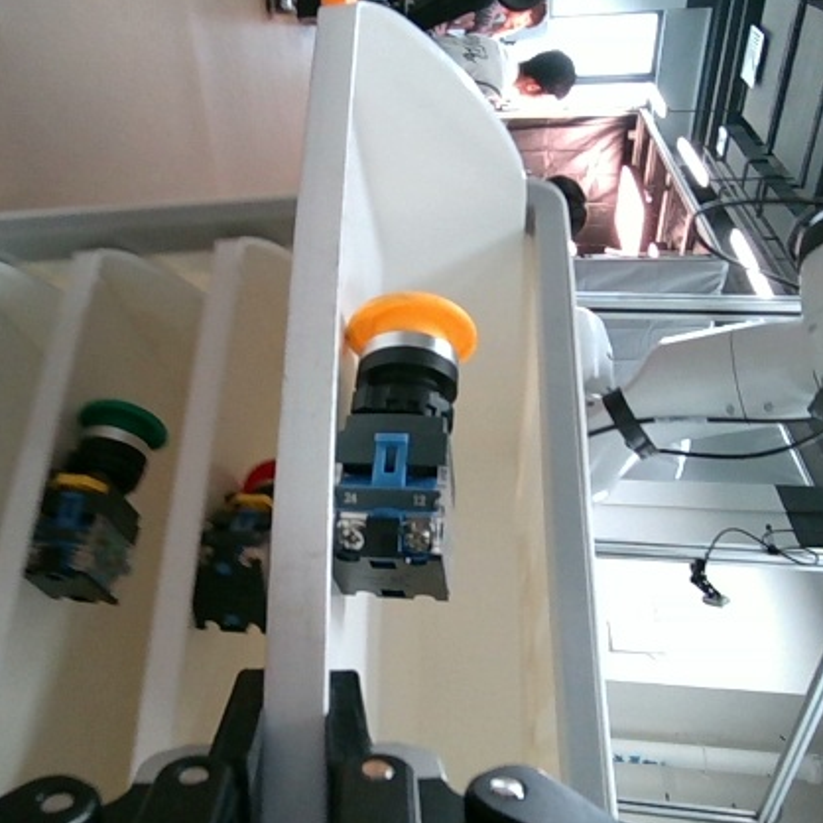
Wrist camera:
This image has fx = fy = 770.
Measured along its longest side, the green-capped button at x=101, y=506 is about 8.2 cm.
Width-wise, the green-capped button at x=101, y=506 comes in at 3.6 cm.
In camera coordinates, the green-capped button at x=101, y=506 has a depth of 29.1 cm.
